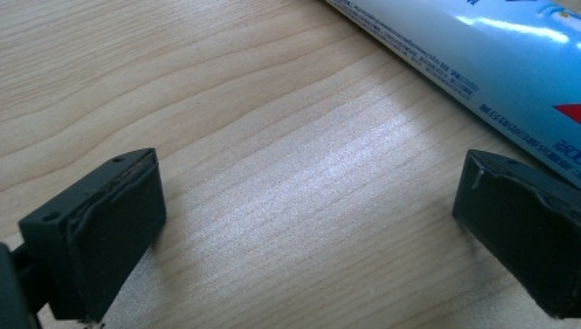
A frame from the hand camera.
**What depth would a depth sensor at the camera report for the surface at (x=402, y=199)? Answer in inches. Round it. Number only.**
4

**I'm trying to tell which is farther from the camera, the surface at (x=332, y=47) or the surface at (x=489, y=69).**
surface at (x=332, y=47)

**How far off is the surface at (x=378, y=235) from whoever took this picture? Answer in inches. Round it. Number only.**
4

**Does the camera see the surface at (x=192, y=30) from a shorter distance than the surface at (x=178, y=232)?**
No.

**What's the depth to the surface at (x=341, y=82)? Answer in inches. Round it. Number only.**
5

